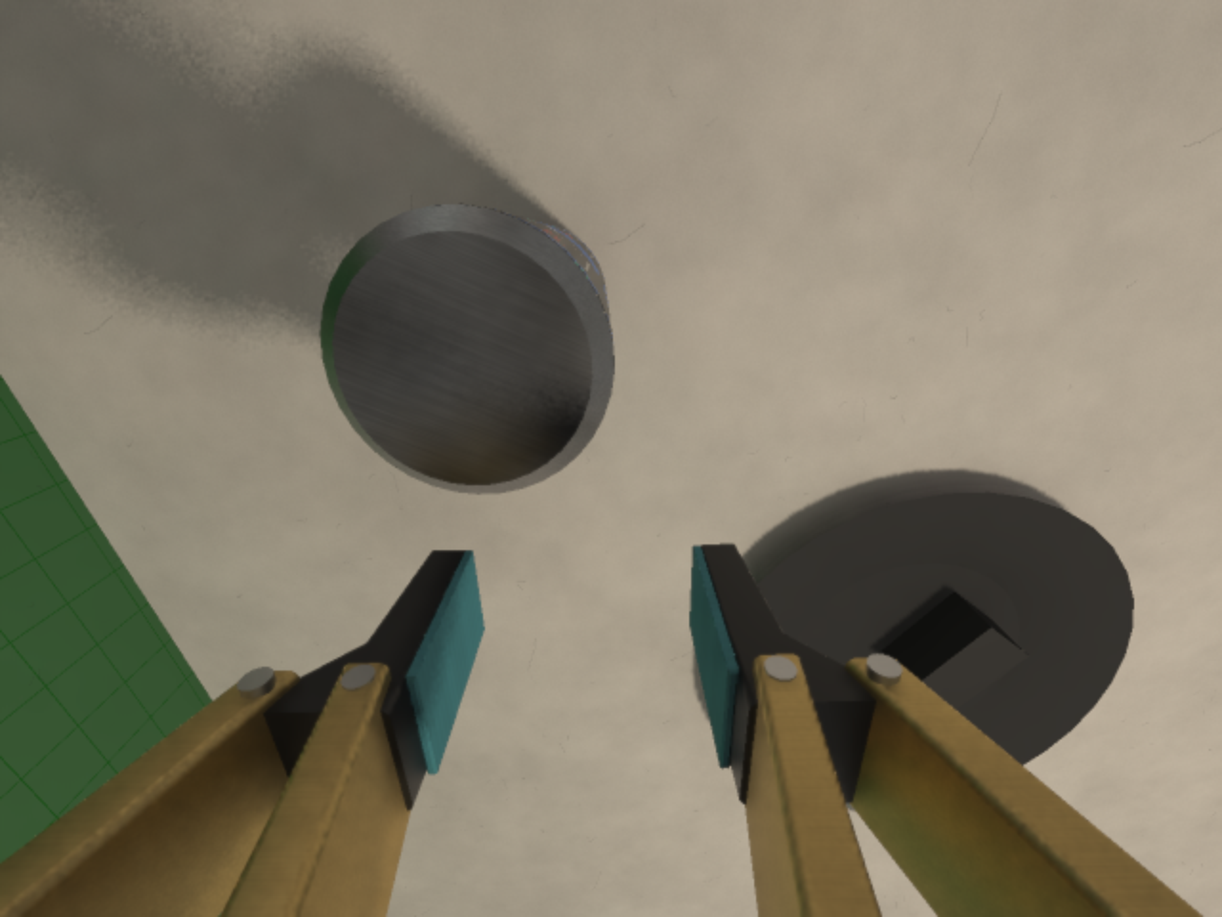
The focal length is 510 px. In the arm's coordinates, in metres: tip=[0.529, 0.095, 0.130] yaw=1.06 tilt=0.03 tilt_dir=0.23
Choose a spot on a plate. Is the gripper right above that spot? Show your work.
Plate: at (991, 570)
Spot straight below the gripper: (592, 411)
Gap right in the picture ≈ 0.207 m
Gap up in the picture ≈ -0.091 m
Picture right, in the arm's axes = (cos(yaw), sin(yaw)) = (cos(1.06), sin(1.06)) = (0.489, 0.872)
Picture up, in the arm's axes = (-sin(yaw), cos(yaw)) = (-0.872, 0.489)
Move = gap right × picture right + gap up × picture up = 0.207 × (0.489, 0.872) + (-0.091) × (-0.872, 0.489) = (0.181, 0.136) m
Target = tip + move = (0.529, 0.095) + (0.181, 0.136) = (0.710, 0.231) m
Distance to move = √(0.181² + 0.136²) = 0.226 m
Lined up (within 0.02 m)? 0.226 ≥ 0.02, so no
